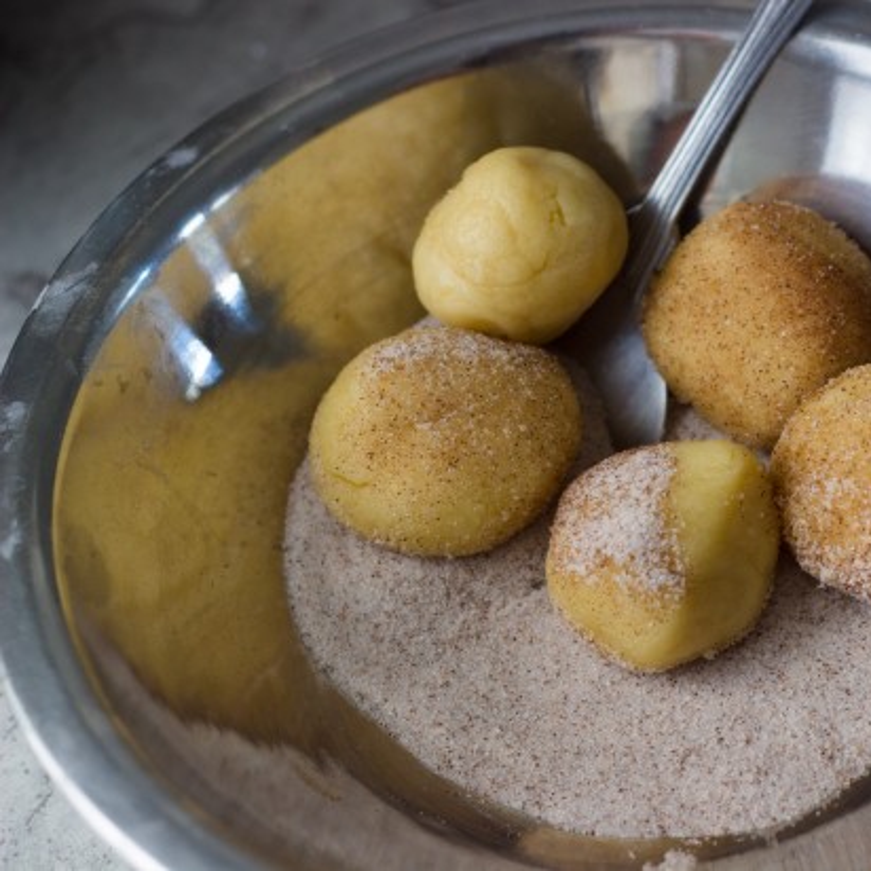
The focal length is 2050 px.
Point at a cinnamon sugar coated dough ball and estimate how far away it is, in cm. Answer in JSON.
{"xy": [445, 440], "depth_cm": 30.1}
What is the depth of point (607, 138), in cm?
33.9
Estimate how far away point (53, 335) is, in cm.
29.4
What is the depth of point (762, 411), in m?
0.313
